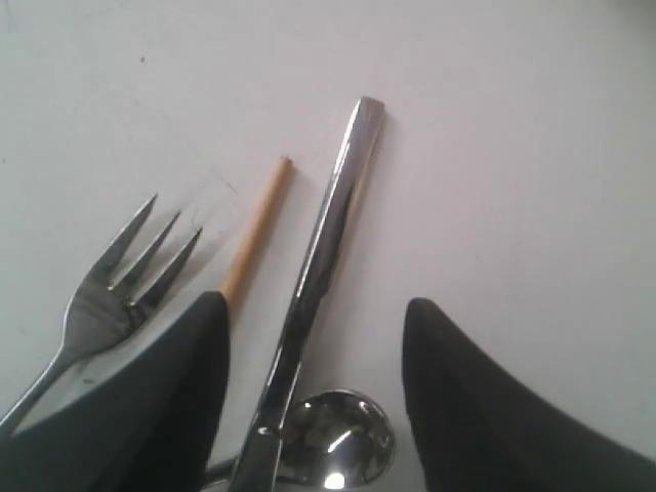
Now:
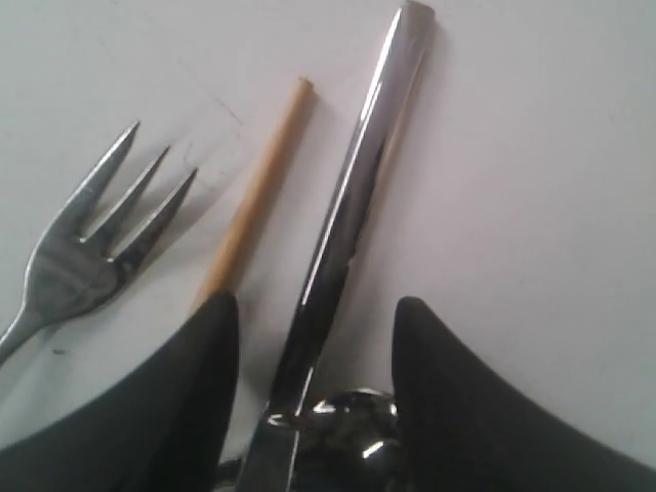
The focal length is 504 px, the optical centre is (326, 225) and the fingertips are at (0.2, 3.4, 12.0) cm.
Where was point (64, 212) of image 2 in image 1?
[96, 265]
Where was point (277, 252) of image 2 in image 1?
[266, 294]
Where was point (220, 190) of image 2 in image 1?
[220, 245]
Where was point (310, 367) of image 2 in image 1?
[291, 386]
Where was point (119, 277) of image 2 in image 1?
[140, 316]
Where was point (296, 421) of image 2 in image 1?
[280, 432]
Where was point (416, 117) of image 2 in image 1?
[374, 184]
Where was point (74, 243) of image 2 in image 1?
[104, 290]
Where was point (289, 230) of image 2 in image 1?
[276, 275]
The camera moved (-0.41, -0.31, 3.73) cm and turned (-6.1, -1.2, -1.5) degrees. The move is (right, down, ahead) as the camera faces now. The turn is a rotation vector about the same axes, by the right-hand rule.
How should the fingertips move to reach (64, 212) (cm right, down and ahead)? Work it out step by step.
In image 1: (96, 265)
Lens distortion: small
With the camera's turn undone = (96, 265) rotated by (6.1, 1.2, 1.5) degrees = (109, 205)
Parallax in x = 109 - 64 = 45 px
Pixels from centre = 109 - 326 = -217 px
Depth = (focal length * move right - pixels from centre * move ahead) / parallax = (504 * (-0.41) - (-217) * 3.73) / 45 = (-206.64 - (-809.41)) / 45 = 602.77 / 45 = 13.4 cm
Right of the camera = (x - centre x) * depth / focal length = (64 - 326) * 13.4 / 504 = -7.0 cm
Down from the camera = (y - centre y) * depth / focal length = (212 - 225) * 13.4 / 504 = -0.3 cm
Offset = (right, down, depth) - fingertips = (-7.0, -0.3, 13.4) - (0.2, 3.4, 12.0) = (-7.2, -3.7, 1.4) cm
Is that point where the fingertips would close? no
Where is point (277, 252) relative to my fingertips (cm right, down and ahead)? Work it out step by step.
In image 1: (266, 294)
Lens distortion: small
With the camera's turn undone = (266, 294) rotated by (6.1, 1.2, 1.5) degrees = (276, 238)
Parallax in y = 238 - 252 = -14 px
Pixels from centre = 238 - 225 = 13 px
Depth = (focal length * move down - pixels from centre * move ahead) / parallax = (504 * (-0.31) - 13 * 3.73) / (-14) = (-156.24 - 48.49) / (-14) = -204.73 / (-14) = 14.6 cm
Right of the camera = (x - centre x) * depth / focal length = (277 - 326) * 14.6 / 504 = -1.4 cm
Down from the camera = (y - centre y) * depth / focal length = (252 - 225) * 14.6 / 504 = 0.8 cm
Offset = (right, down, depth) - fingertips = (-1.4, 0.8, 14.6) - (0.2, 3.4, 12.0) = (-1.6, -2.6, 2.6) cm
Is that point where the fingertips would close? no
